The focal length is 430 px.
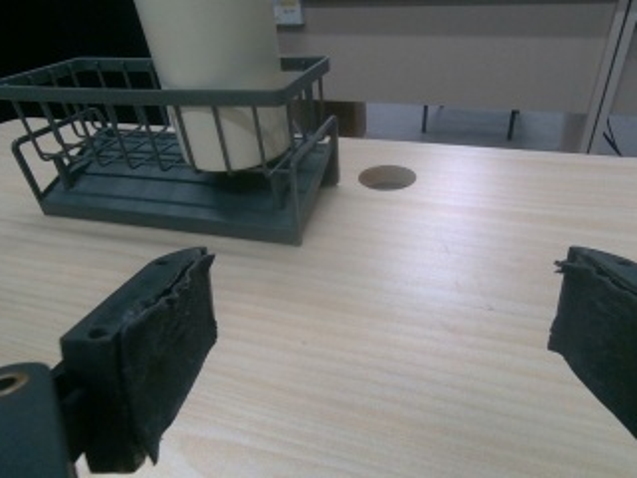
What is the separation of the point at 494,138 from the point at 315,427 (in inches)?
84.69

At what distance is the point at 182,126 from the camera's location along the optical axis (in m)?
0.281

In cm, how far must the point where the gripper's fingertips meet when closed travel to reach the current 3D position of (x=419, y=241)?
19.0

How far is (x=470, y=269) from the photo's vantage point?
0.864 ft

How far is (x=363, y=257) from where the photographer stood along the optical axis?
0.928 ft

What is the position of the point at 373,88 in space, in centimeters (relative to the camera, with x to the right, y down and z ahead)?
(20.6, -55.9, 159.9)

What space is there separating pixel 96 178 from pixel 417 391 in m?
0.310

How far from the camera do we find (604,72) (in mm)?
1281

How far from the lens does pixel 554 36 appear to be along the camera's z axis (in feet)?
4.207

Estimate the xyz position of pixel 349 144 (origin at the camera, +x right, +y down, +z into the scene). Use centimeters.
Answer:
(3.3, -9.9, 45.4)

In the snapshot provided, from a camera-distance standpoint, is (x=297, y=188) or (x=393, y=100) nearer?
(x=297, y=188)

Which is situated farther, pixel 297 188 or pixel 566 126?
pixel 566 126

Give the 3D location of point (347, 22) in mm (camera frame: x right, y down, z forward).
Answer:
(103, -749, 1492)

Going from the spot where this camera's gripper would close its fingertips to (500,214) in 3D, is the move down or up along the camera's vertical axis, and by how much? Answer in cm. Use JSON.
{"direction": "up", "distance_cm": 2.7}

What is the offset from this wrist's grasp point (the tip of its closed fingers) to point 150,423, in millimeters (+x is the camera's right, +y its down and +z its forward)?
(-43, 22, -40)

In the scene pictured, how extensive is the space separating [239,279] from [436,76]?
1.425 m

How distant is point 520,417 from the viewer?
0.179 m

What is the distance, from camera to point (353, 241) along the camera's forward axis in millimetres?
300

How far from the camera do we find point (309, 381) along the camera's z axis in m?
0.204

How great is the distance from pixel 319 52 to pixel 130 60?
134.8cm

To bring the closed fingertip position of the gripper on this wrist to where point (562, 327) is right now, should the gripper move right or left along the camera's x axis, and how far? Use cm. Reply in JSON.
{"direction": "right", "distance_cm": 3.9}

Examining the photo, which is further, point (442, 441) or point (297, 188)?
point (297, 188)

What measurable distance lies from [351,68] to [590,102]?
82.0 centimetres

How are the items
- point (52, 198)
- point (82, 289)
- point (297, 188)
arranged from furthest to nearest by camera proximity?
point (52, 198) > point (297, 188) > point (82, 289)

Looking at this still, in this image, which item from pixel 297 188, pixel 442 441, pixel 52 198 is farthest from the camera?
pixel 52 198

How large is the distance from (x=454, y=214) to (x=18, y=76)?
33.9 cm

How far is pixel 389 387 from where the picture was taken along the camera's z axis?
0.648 ft
